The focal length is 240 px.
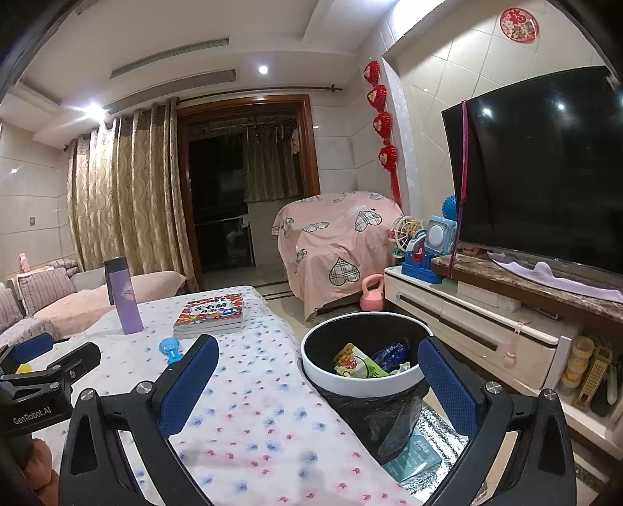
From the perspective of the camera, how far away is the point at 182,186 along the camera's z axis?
6.849 ft

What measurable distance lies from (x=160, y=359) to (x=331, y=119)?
270.8 cm

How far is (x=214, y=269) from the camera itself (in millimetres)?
3573

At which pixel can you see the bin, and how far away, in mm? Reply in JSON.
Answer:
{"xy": [362, 383], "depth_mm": 249}

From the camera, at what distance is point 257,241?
145.31 inches

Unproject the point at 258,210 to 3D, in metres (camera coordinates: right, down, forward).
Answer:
(-0.915, -0.885, 3.609)

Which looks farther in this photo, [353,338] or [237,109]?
[237,109]

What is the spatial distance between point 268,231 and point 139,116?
2.576 meters

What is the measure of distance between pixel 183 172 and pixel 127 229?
2.790 ft

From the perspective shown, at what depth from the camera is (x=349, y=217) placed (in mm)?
1724

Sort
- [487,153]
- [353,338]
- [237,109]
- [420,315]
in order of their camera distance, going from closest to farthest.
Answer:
[353,338], [487,153], [420,315], [237,109]

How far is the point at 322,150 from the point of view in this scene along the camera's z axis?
2.354 m

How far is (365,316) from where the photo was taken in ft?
1.417

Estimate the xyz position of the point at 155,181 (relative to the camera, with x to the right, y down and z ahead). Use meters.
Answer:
(-1.616, -0.863, 1.890)

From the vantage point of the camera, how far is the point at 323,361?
396mm

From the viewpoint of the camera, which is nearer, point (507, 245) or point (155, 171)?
point (507, 245)

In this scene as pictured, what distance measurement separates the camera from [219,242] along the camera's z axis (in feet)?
11.657

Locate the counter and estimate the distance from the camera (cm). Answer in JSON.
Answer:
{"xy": [273, 420], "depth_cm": 23.4}

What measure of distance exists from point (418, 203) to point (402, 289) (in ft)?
2.162
